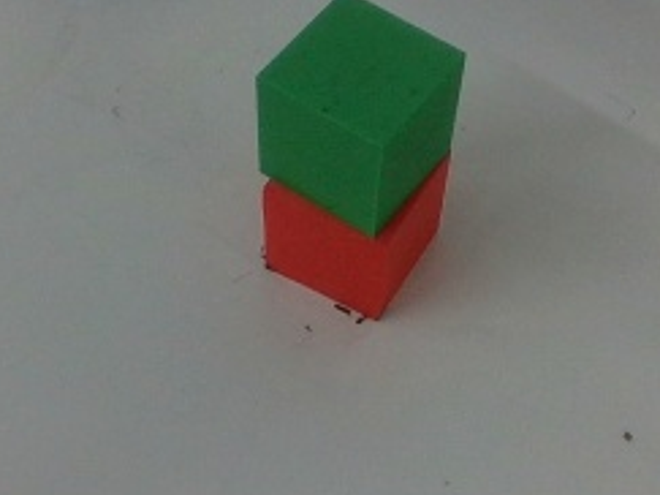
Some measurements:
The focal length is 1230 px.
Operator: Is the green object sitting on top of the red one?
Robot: Yes, the green object is resting on the red one.
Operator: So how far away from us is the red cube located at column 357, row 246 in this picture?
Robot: Roughly 43.4cm.
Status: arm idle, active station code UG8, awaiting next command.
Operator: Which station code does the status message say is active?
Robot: UG8
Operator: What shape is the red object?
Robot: A cube
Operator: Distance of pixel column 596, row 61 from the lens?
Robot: Roughly 54.0cm from the viewpoint.
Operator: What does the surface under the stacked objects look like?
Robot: Plain, whitish, with small dark marks
